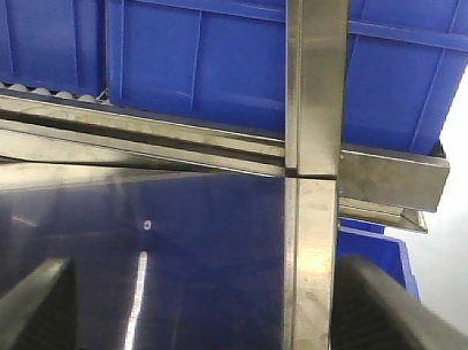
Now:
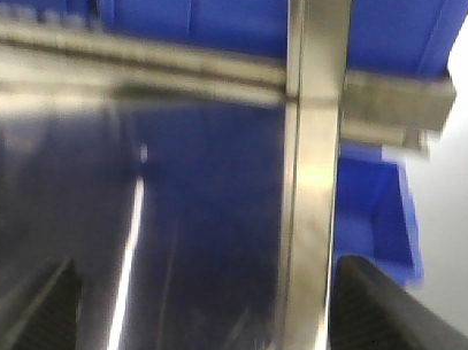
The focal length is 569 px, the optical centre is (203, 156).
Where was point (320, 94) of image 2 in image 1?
[318, 166]
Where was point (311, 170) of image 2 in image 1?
[311, 241]
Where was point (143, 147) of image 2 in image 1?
[146, 218]
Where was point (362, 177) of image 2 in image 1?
[364, 252]
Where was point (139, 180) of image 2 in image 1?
[143, 251]
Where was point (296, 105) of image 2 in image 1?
[295, 176]
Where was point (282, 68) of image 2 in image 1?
[281, 141]
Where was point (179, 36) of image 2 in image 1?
[184, 111]
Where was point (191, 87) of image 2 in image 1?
[195, 160]
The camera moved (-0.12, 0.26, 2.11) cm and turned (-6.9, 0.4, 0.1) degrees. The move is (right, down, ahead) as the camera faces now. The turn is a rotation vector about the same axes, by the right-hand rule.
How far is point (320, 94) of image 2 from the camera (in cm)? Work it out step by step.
Same point in image 1: (318, 166)
Lens distortion: small
Corrected for the turn = (318, 166) rotated by (6.9, -0.4, -0.1) degrees = (314, 97)
Shift in x = 314 - 320 = -6 px, too small to triangulate
Estimated depth ≈ 63.8 cm
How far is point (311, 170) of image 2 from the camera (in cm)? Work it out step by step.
Same point in image 1: (311, 241)
Lens distortion: small
Corrected for the turn = (311, 241) rotated by (6.9, -0.4, -0.1) degrees = (306, 172)
Shift in x = 306 - 311 = -5 px, too small to triangulate
Estimated depth ≈ 54.4 cm
